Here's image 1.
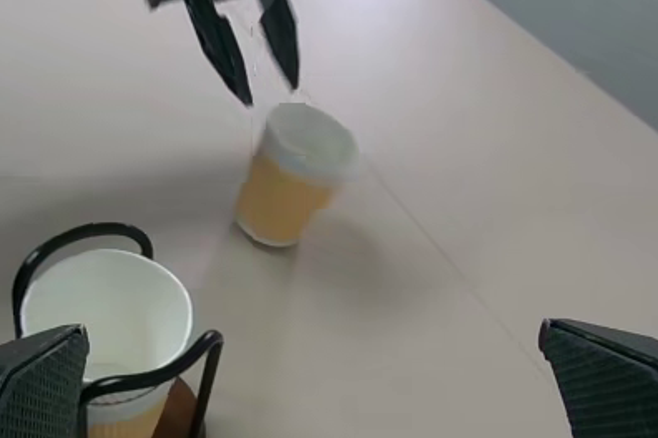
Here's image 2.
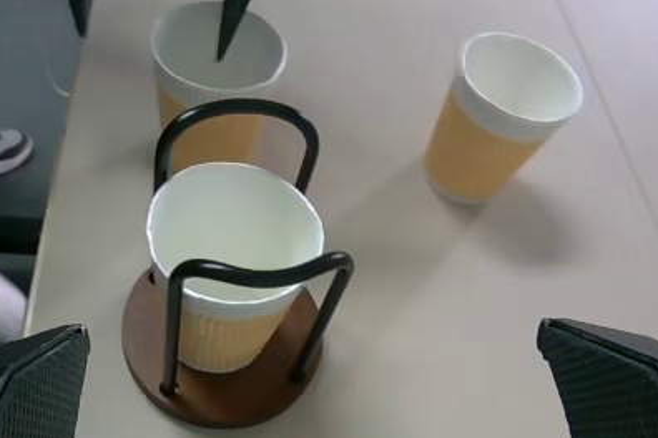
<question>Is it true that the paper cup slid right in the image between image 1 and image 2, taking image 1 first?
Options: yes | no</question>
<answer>yes</answer>
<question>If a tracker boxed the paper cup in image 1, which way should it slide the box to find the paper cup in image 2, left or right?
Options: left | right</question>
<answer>right</answer>
